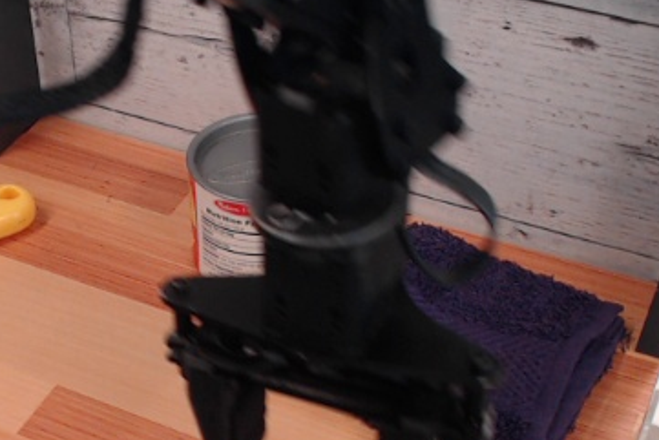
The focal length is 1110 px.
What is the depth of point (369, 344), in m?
0.316
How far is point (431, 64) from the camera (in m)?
0.270
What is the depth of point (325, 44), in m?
0.286
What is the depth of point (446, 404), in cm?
32.0
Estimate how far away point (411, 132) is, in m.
0.275
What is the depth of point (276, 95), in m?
0.272
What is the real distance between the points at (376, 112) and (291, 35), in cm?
4.4
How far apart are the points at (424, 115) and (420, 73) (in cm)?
1.3
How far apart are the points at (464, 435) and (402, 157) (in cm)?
8.8
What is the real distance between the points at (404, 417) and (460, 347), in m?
0.025
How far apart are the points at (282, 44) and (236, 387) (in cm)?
10.9
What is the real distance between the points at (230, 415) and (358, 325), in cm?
6.0
